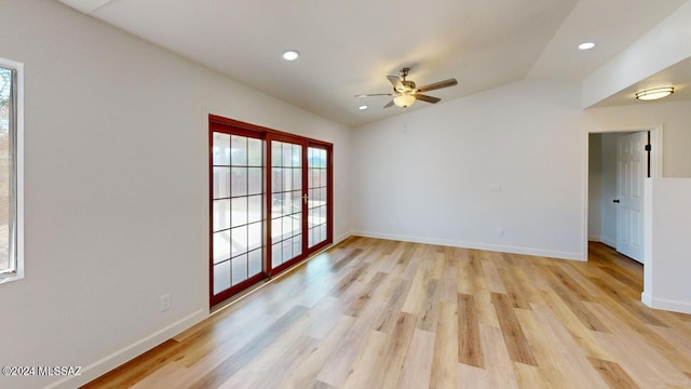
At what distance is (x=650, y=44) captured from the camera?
2.81m

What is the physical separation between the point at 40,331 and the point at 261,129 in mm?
2599

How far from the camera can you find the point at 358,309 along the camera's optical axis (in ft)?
9.46

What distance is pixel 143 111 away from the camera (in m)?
2.15

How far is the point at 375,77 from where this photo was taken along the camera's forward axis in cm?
349

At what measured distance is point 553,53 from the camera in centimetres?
355

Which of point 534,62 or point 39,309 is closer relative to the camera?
point 39,309

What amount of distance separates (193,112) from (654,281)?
502 cm

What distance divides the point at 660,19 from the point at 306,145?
14.1 ft

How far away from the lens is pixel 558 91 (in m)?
4.55

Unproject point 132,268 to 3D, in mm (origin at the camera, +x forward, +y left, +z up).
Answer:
(2113, 1648, -572)

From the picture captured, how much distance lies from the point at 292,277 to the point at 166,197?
2002mm

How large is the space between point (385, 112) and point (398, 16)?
3.17 metres

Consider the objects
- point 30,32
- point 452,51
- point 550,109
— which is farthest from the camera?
point 550,109

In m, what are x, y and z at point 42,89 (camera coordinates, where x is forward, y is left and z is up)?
(1.62, 1.79, 0.62)

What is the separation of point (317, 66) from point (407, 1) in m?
1.16

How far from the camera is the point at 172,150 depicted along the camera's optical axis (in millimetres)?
2391

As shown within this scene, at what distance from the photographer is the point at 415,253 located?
4.96 meters

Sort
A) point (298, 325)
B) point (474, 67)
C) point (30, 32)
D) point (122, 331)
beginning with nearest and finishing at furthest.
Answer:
point (30, 32)
point (122, 331)
point (298, 325)
point (474, 67)

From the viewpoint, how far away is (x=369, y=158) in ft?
20.3

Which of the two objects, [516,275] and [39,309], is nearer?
[39,309]

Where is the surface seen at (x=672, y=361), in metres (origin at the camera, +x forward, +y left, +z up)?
(2.05, -2.45, -1.25)

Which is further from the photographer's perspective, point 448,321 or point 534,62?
point 534,62
